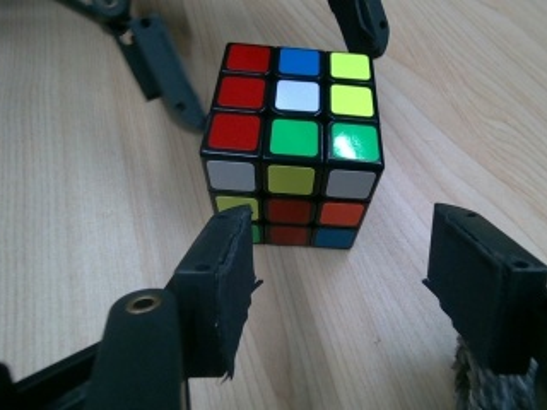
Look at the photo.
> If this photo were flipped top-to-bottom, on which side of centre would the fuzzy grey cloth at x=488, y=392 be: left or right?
right
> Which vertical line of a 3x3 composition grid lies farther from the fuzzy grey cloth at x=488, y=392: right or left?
left
